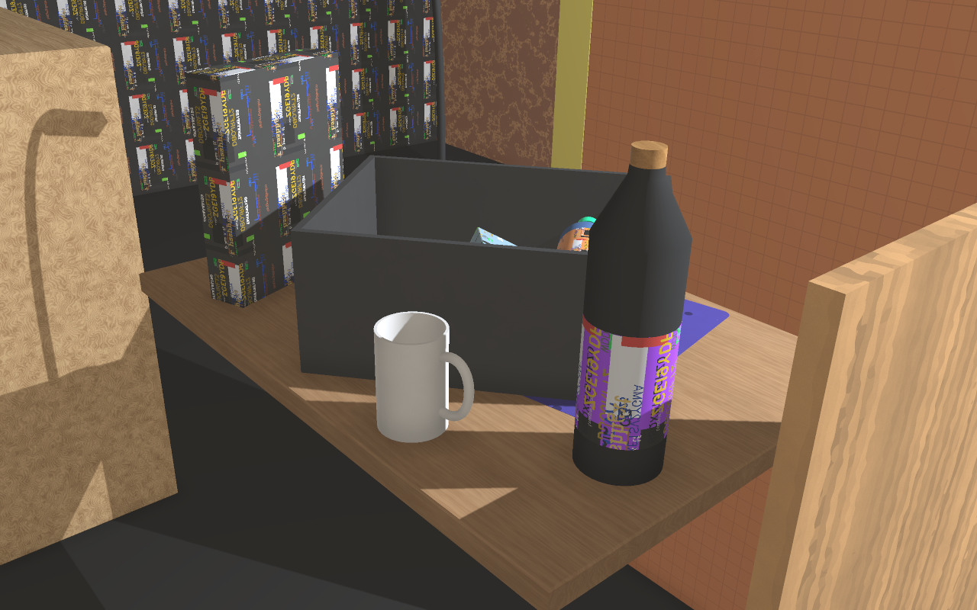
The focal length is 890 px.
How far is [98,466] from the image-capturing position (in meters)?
2.056

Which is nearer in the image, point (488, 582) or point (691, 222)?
point (691, 222)

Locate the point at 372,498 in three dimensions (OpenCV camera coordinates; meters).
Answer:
(-0.292, 0.485, 2.231)

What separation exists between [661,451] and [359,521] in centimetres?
145.3

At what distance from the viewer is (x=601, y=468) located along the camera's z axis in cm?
82.5

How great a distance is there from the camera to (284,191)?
3.834ft

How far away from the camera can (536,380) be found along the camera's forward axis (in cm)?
96.0

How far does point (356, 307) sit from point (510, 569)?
1.146 feet

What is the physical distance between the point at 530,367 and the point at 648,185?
0.291 meters

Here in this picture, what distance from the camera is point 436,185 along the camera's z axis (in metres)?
1.194

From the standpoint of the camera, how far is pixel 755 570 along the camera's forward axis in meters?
0.520

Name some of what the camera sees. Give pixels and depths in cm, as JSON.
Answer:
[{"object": "mug", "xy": [416, 377], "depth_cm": 85.2}, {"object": "box", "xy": [262, 162], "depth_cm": 112.1}]

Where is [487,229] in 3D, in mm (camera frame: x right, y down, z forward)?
(-2, -102, 1209)

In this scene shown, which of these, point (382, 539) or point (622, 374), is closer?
point (622, 374)

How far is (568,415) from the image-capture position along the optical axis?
935 mm

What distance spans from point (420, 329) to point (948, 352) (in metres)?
0.497

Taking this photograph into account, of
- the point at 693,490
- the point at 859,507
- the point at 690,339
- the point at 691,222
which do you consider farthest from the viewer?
the point at 691,222

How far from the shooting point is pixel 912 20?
1256 mm
